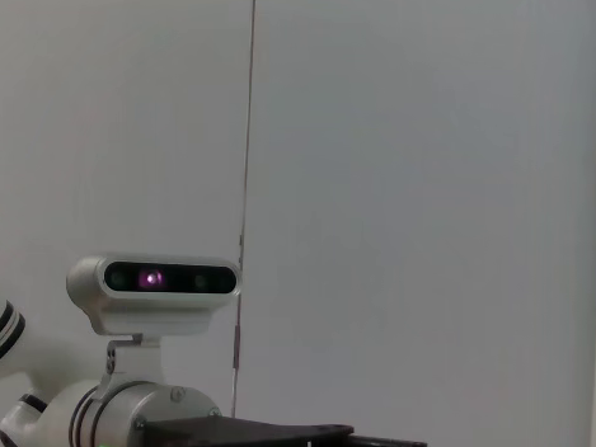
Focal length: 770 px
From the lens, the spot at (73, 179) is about 72 centimetres away.
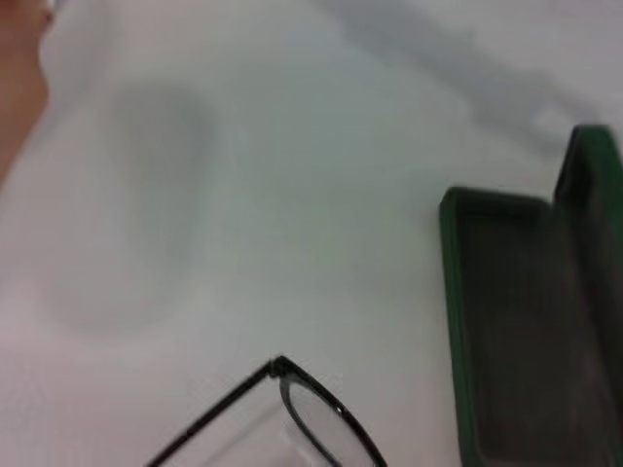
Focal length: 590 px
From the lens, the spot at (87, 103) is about 33 centimetres away.
